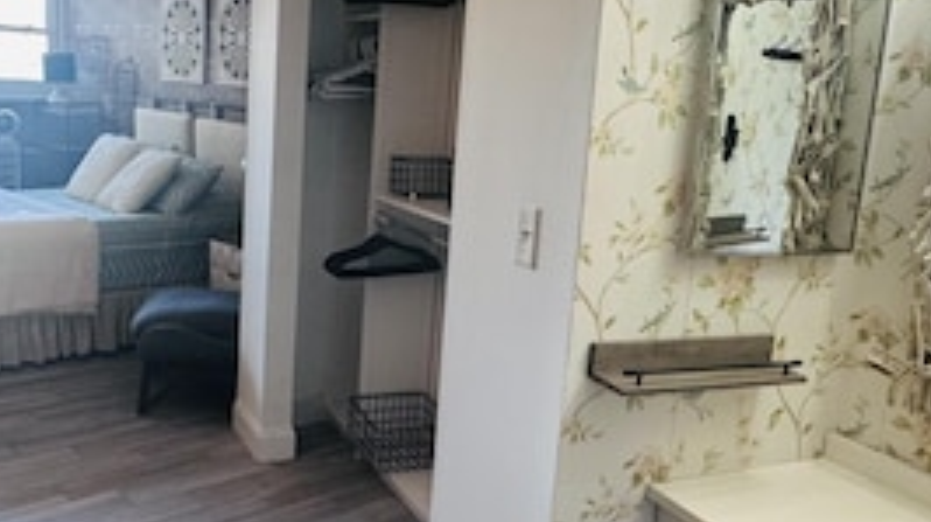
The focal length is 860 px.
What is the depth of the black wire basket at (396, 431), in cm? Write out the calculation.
Opposite edges: (346, 431), (435, 431)
Actual size ≈ 35.7 cm
Apparent size = 435 − 346 = 89 px
Distance from the camera = focal length × actual size ÷ apparent size = 860 × 35.7 ÷ 89 = 345.0 cm
